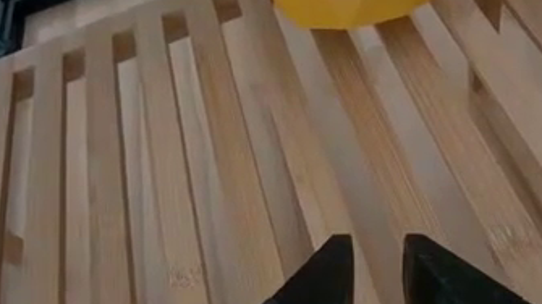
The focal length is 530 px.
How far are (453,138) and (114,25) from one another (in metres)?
0.19

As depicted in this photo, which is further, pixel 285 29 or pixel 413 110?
pixel 285 29

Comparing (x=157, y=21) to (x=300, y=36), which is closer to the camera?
(x=300, y=36)

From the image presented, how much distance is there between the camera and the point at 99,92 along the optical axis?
10.10 inches

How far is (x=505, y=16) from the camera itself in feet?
0.69

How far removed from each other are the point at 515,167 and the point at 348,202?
59mm

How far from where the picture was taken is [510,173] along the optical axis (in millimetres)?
171

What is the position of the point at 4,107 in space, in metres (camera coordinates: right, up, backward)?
(-0.127, 0.021, -0.270)

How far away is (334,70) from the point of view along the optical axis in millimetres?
218

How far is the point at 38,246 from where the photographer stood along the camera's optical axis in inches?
8.39

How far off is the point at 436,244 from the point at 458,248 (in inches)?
2.77

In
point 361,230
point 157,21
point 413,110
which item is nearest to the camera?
point 361,230

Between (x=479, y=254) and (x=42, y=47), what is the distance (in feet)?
0.79

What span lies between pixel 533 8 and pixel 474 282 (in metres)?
0.17

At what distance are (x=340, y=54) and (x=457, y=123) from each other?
0.204 ft

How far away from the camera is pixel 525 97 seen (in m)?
0.18

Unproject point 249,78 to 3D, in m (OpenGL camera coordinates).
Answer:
(-0.008, 0.032, -0.234)

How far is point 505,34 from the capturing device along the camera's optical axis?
0.20m

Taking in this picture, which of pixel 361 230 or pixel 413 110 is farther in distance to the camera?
pixel 413 110

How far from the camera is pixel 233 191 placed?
19.9cm

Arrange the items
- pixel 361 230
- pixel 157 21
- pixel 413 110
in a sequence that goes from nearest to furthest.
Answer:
pixel 361 230, pixel 413 110, pixel 157 21

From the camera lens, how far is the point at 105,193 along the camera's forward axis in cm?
21.9

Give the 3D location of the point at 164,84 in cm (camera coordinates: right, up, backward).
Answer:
(-4.7, 3.0, -24.6)
